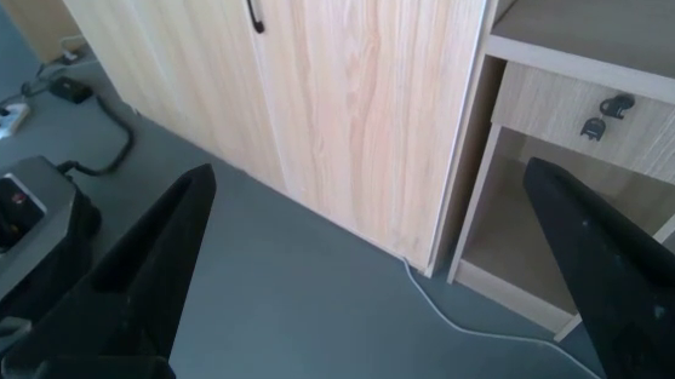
the spot at (464,39) z-depth	0.54 metres
camera-to-spot at (120,174) distance	1.23 metres
the spot at (434,214) vs the spot at (332,334) farther	The spot at (332,334)
dist the spot at (120,174) to the spot at (344,183)	0.76 metres
the spot at (333,160) depth	0.87 metres
the spot at (547,315) depth estimate	0.91 metres
camera range to the spot at (344,183)	0.91 metres
